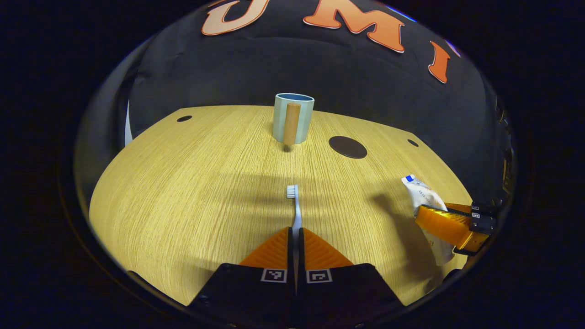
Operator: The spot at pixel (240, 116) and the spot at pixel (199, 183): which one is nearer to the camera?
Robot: It looks like the spot at pixel (199, 183) is nearer.
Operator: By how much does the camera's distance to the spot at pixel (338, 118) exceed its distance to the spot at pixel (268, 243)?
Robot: 33.1 centimeters behind.
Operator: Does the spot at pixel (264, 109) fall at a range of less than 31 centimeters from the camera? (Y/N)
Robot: N.
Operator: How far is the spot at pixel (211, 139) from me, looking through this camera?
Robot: Roughly 27.7 centimeters from the viewpoint.
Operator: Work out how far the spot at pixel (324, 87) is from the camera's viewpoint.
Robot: I'd estimate 39.5 centimeters.
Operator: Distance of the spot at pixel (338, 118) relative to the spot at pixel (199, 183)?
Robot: That's roughly 44.5 centimeters.
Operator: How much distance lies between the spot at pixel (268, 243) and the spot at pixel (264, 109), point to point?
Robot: Roughly 42.5 centimeters in a straight line.
